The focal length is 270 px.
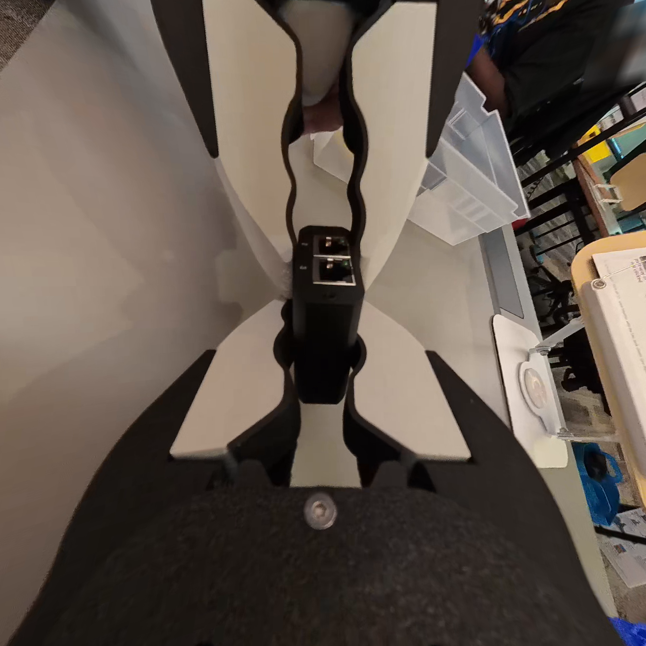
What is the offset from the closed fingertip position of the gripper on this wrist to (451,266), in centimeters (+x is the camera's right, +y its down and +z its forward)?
(19.8, -7.6, 27.4)

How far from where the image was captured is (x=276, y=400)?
74 millimetres

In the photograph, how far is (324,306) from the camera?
8.3cm

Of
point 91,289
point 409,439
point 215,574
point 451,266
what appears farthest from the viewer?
point 451,266

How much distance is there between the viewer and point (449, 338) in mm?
356

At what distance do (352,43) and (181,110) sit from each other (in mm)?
216

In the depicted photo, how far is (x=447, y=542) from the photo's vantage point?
45mm

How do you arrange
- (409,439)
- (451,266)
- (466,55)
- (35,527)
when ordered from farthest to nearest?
(451,266) > (35,527) > (466,55) > (409,439)

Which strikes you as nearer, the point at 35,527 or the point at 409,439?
the point at 409,439

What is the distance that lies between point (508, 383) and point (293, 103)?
0.453 meters

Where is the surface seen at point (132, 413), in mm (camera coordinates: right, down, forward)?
(-108, 51, 154)

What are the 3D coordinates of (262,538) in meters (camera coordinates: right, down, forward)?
(-0.010, 0.036, 0.045)

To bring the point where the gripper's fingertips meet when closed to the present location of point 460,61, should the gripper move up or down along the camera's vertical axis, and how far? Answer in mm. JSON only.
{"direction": "up", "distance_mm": 73}

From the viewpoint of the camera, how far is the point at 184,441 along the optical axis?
64mm

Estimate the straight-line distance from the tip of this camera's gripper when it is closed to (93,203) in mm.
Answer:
163

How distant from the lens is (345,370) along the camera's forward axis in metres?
0.103

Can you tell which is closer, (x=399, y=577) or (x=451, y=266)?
(x=399, y=577)

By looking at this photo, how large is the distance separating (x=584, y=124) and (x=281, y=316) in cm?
165.6

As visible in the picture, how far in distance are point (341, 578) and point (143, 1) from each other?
1.351 feet

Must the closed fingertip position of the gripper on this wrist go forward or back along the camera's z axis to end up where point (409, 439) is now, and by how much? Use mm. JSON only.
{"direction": "back", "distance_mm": 78}

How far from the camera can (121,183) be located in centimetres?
18.6

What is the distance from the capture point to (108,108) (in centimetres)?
19.6

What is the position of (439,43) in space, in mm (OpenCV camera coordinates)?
(36, -87, 85)

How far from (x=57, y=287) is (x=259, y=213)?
0.138 m

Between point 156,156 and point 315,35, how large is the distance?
165 mm

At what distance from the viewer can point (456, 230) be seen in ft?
1.302

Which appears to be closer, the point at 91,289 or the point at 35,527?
the point at 35,527
